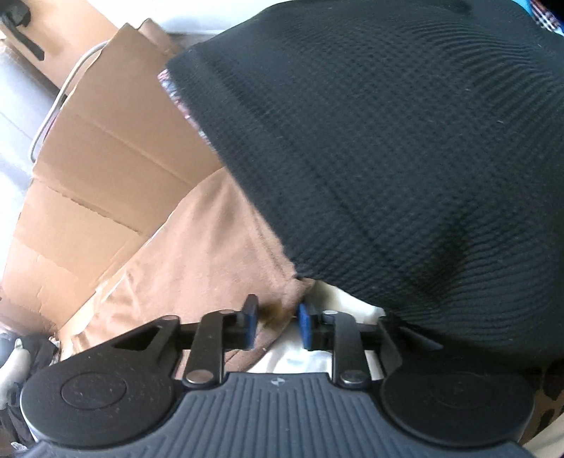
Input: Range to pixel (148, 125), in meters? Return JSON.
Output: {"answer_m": 0.19}
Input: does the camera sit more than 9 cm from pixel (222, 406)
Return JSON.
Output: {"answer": false}
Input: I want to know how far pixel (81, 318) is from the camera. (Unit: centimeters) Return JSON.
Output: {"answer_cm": 36}
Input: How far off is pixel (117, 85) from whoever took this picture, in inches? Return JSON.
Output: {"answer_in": 6}
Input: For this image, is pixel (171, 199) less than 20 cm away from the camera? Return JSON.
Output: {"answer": false}
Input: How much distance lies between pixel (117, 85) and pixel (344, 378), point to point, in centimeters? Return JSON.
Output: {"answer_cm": 24}
